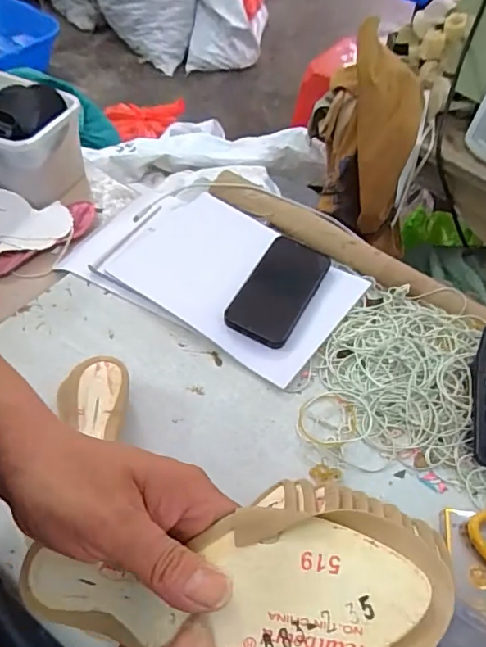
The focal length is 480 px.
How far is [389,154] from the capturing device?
3.043ft

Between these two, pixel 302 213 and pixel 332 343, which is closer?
pixel 332 343

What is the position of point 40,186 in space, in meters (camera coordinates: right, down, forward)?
(-0.253, -0.162, 0.666)

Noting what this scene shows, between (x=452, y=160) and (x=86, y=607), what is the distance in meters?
0.917

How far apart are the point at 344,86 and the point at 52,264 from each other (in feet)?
2.103

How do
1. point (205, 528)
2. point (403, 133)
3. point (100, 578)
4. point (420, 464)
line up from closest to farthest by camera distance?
point (205, 528) → point (100, 578) → point (420, 464) → point (403, 133)

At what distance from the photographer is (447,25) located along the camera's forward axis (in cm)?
97.4

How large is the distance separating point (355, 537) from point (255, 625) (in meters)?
0.060

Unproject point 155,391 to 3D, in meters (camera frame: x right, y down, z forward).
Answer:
(-0.090, 0.074, 0.498)

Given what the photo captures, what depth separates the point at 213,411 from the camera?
0.485 meters

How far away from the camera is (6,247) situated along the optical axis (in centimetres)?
63.3

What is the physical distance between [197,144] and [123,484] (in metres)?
0.898

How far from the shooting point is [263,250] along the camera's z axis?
1.957ft

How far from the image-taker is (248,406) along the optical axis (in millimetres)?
489

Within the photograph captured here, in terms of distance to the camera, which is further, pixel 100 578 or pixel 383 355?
pixel 383 355

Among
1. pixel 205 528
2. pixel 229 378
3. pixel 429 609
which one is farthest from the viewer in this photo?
pixel 229 378

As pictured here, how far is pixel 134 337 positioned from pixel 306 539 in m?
0.376

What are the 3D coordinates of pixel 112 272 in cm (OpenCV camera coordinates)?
(-15.0, -5.2, 59.0)

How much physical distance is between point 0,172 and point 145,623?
2.009 ft

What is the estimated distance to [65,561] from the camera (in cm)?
27.5

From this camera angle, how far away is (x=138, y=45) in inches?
98.61

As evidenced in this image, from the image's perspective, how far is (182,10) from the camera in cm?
242.5

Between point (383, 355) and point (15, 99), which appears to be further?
point (15, 99)
